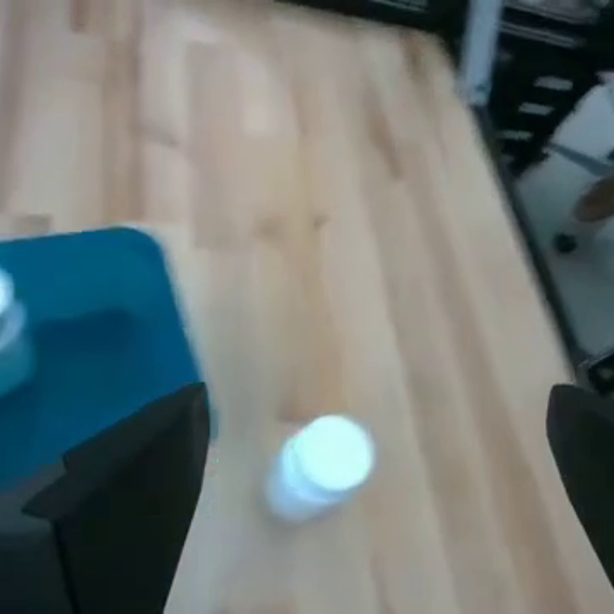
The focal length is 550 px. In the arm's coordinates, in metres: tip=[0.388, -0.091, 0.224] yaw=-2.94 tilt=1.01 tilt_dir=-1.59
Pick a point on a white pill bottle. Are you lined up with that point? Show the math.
White pill bottle: pixel (324, 461)
Spot straight below the gripper: (215, 589)
Offset right in the picture ≈ 0.034 m
Offset up in the picture ≈ 0.045 m
Picture right, in the arm's axes = (cos(yaw), sin(yaw)) = (cos(-2.94), sin(-2.94)) = (-0.980, -0.200)
Picture up, in the arm's axes = (-sin(yaw), cos(yaw)) = (0.200, -0.980)
Move = offset right × picture right + offset up × picture up = 0.034 × (-0.980, -0.200) + 0.045 × (0.200, -0.980) = (-0.024, -0.051) m
New position = tip + move = (0.388, -0.091) + (-0.024, -0.051) = (0.364, -0.142) m
Distance to move = √((-0.024)² + (-0.051)²) = 0.056 m
Lined up (within 0.02 m)? 0.056 ≥ 0.02, so no
